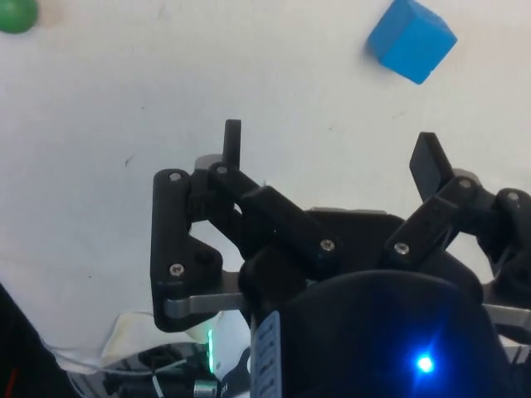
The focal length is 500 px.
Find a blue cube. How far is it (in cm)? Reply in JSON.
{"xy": [411, 39], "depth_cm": 43.1}
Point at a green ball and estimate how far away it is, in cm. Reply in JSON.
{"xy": [19, 14], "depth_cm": 41.2}
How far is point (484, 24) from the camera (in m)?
0.48
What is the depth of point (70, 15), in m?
0.45
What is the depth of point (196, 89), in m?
0.51
